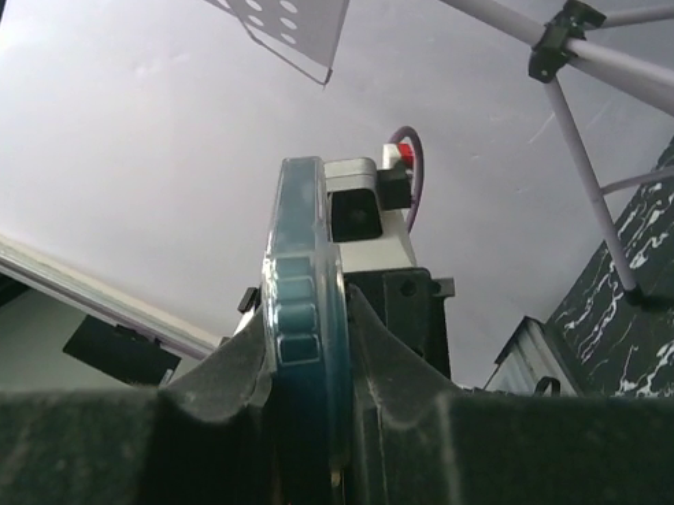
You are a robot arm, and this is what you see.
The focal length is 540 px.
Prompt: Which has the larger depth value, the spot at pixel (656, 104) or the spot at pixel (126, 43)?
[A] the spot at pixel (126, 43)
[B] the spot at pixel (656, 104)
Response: A

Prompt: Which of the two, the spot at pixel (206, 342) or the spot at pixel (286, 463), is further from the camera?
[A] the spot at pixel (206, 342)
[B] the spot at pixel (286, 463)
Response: A

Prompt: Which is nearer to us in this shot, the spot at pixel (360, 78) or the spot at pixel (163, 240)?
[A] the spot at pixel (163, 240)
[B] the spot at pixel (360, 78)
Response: B

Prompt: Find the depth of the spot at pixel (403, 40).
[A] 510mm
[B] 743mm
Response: B

